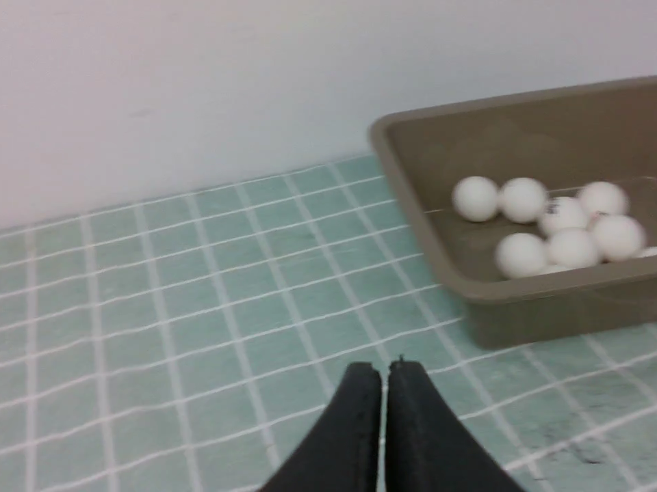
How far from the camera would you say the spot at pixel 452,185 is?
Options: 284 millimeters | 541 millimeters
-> 541 millimeters
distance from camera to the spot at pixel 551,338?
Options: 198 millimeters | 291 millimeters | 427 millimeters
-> 427 millimeters
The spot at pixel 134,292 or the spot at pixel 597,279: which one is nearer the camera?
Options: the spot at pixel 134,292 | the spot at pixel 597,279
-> the spot at pixel 597,279
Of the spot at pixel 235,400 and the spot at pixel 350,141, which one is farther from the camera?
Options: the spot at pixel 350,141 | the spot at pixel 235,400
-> the spot at pixel 350,141
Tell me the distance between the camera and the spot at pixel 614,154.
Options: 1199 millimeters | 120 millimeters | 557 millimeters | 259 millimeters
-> 557 millimeters
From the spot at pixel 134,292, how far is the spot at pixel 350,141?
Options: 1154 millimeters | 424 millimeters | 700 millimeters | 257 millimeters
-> 257 millimeters
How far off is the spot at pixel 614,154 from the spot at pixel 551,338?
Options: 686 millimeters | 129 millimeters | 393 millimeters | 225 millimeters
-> 225 millimeters
